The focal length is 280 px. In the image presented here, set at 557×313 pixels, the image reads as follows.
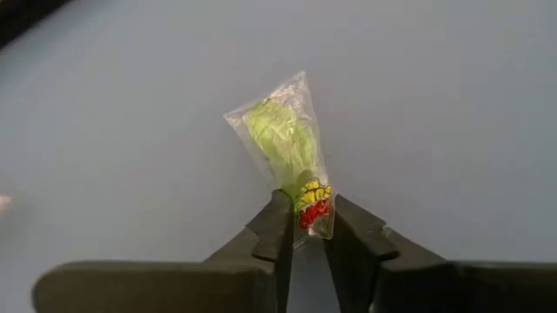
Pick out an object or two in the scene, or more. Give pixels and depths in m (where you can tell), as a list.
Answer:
- small clear-wrapped green candy [283, 140]
- blue tabletop [452, 104]: 0.127 m

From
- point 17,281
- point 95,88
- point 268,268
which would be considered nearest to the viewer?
point 268,268

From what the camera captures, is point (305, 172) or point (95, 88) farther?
point (95, 88)

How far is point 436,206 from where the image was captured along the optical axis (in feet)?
0.36

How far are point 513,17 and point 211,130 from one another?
165 millimetres

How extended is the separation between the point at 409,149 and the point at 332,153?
33mm

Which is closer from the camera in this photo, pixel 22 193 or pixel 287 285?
pixel 287 285

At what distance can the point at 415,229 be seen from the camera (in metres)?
0.11

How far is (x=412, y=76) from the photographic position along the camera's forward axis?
134 mm

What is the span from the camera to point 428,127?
0.404 feet

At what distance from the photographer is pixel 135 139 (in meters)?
0.13

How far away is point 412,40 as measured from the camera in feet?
0.47

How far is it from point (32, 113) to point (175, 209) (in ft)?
0.30

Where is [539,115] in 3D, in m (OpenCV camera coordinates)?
(0.114, -0.019, 0.123)

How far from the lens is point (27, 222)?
0.12 metres

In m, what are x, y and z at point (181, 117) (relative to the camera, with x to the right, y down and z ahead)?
(-0.046, -0.019, 0.131)

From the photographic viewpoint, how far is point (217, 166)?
0.396 feet

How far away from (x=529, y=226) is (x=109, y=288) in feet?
0.44
